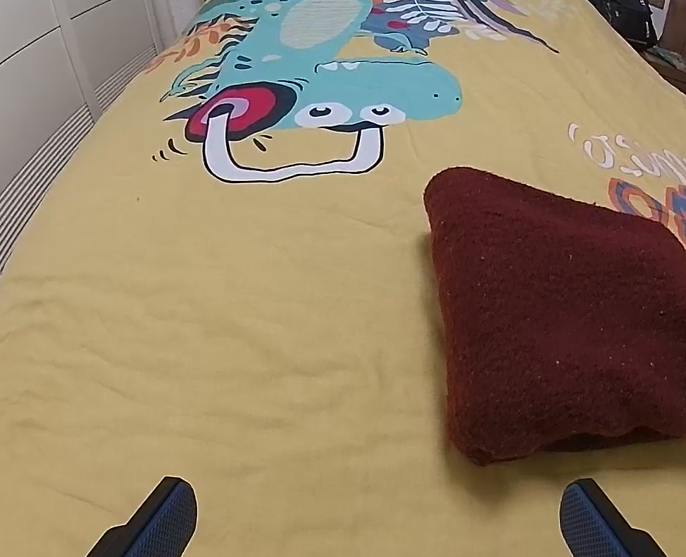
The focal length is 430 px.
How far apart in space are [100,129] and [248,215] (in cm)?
55.9

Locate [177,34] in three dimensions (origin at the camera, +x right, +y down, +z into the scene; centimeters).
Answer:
(-75.8, -114.7, 167.6)

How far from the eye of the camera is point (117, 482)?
29.6 cm

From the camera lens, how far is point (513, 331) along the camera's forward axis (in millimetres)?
262

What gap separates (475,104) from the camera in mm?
648

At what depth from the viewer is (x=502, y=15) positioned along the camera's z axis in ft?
3.536

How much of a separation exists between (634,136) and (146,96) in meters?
0.964

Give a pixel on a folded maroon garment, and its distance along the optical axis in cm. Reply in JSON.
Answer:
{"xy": [577, 317], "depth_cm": 27.0}

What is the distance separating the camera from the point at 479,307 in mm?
279

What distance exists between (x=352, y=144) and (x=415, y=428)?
0.394 metres

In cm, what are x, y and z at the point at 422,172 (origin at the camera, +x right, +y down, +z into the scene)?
(9.2, -12.9, 51.0)

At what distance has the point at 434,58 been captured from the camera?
0.816 meters

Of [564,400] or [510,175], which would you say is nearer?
[564,400]

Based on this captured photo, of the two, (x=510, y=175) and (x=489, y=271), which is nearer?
(x=489, y=271)

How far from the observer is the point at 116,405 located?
0.344 m

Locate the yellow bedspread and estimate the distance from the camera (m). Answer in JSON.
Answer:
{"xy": [246, 332], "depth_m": 0.379}

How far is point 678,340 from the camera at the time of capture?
25.3 centimetres

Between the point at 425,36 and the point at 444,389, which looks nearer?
the point at 444,389

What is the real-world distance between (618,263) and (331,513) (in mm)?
287
